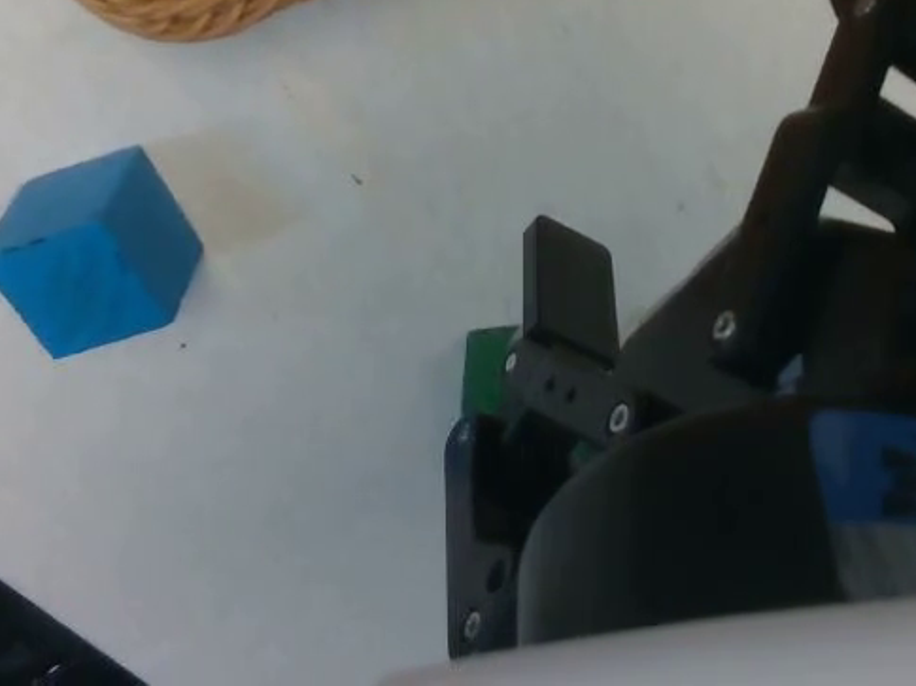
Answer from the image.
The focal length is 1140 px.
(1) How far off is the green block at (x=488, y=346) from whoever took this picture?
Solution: approximately 463 millimeters
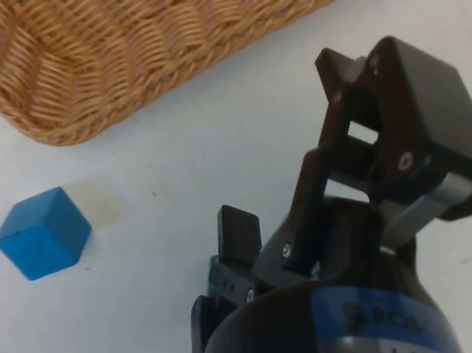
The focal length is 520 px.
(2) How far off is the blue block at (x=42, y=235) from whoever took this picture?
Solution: approximately 407 millimeters
